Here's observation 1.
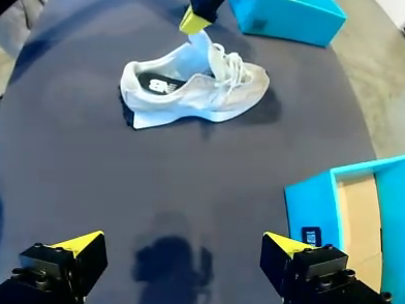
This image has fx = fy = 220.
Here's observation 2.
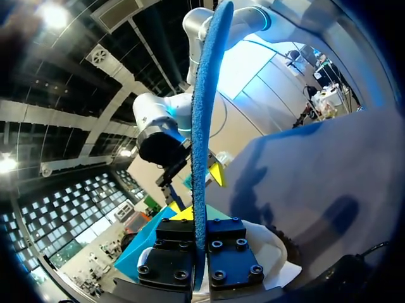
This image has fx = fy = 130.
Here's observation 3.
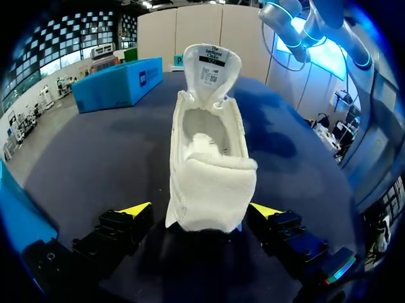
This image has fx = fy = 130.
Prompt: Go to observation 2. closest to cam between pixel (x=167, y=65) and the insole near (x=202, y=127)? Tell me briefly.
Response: Looks like the insole near (x=202, y=127).

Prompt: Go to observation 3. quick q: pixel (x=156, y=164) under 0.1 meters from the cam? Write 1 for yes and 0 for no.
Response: 0

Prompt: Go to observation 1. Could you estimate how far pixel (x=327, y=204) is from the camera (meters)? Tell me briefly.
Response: Somewhere near 0.267 meters.

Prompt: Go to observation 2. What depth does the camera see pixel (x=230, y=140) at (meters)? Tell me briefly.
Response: Maybe 2.107 meters.

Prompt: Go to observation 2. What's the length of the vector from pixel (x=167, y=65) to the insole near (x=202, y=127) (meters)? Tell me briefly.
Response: It's about 7.504 meters.

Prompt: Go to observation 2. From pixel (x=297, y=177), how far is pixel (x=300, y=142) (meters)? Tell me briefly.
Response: Best guess: 0.162 meters.

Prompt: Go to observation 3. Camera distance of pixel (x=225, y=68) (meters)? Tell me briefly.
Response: 0.145 meters, roughly.

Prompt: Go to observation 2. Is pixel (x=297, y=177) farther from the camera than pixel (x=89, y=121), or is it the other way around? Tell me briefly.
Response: Probably pixel (x=89, y=121).

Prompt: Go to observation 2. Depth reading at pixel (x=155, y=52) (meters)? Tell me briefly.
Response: Around 4.610 meters.

